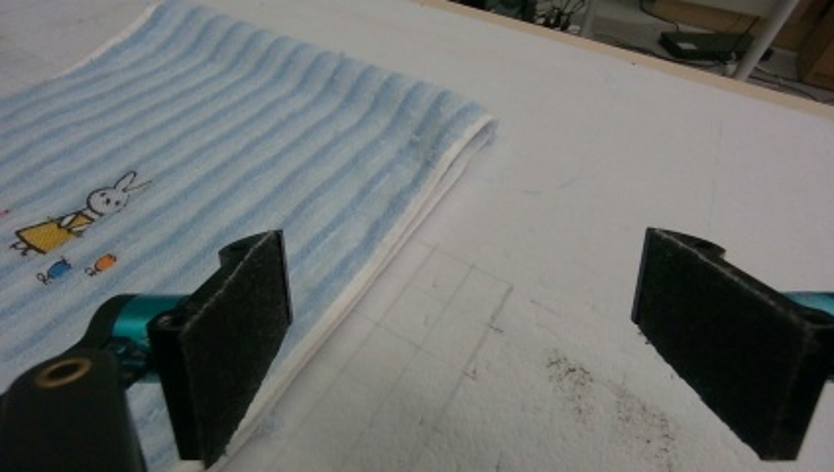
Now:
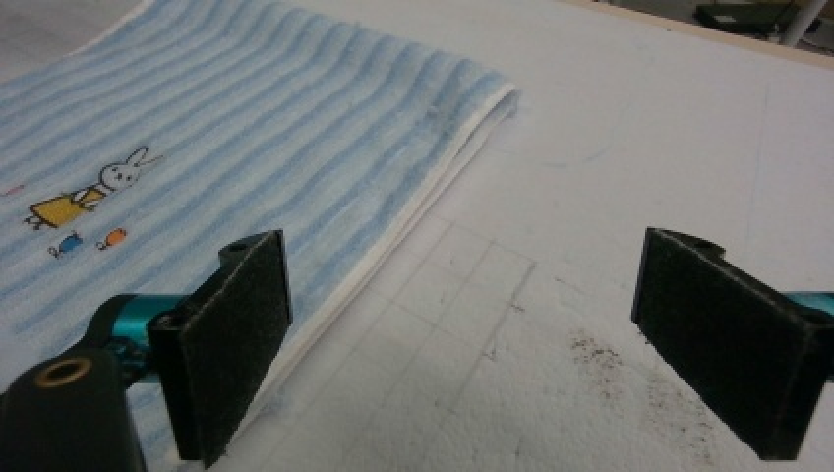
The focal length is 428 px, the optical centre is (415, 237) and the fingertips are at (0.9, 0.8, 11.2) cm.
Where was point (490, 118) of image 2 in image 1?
[469, 147]
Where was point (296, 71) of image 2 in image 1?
[282, 99]
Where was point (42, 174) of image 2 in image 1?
[28, 198]
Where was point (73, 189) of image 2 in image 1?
[60, 215]
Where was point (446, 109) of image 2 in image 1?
[428, 138]
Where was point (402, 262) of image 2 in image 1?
[387, 286]
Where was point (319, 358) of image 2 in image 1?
[309, 381]
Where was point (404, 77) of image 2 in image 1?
[387, 106]
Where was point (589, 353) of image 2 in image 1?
[562, 371]
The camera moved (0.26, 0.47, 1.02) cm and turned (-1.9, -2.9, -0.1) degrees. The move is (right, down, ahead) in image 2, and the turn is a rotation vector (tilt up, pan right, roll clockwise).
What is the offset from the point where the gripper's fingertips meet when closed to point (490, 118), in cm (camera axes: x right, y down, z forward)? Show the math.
In image 1: (469, 147)
Lens distortion: small
With the camera's turn undone = (469, 147) rotated by (1.9, 2.9, 0.1) degrees = (492, 131)
Parallax in y = 131 − 118 = 13 px
Pixels from centre = 131 − 237 = -106 px
Depth = (focal length × move down − pixels from centre × move ahead) / parallax = (428 × 0.47 − (-106) × 1.02) / 13 = (201.16 − (-108.12)) / 13 = 309.28 / 13 = 23.8 cm
Right of the camera = (x − centre x) × depth / focal length = (490 − 415) × 23.8 / 428 = 4.2 cm
Down from the camera = (y − centre y) × depth / focal length = (118 − 237) × 23.8 / 428 = -6.6 cm
Offset = (right, down, depth) − fingertips = (4.2, -6.6, 23.8) − (0.9, 0.8, 11.2) = (3.3, -7.4, 12.6) cm
Would closing now pinch that exact spot? no
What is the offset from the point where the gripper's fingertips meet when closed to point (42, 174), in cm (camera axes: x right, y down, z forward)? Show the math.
In image 1: (28, 198)
Lens distortion: small
With the camera's turn undone = (28, 198) rotated by (1.9, 2.9, 0.1) degrees = (65, 185)
Parallax in x = 65 − 42 = 23 px
Pixels from centre = 65 − 415 = -350 px
Depth = (focal length × move right − pixels from centre × move ahead) / parallax = (428 × 0.26 − (-350) × 1.02) / 23 = (111.28 − (-357)) / 23 = 468.28 / 23 = 20.4 cm
Right of the camera ≈ -18.0 cm
Down from the camera ≈ -3.0 cm
Offset = (right, down, depth) − fingertips = (-18.0, -3.0, 20.4) − (0.9, 0.8, 11.2) = (-18.9, -3.8, 9.2) cm
Would closing now pinch that exact spot? no
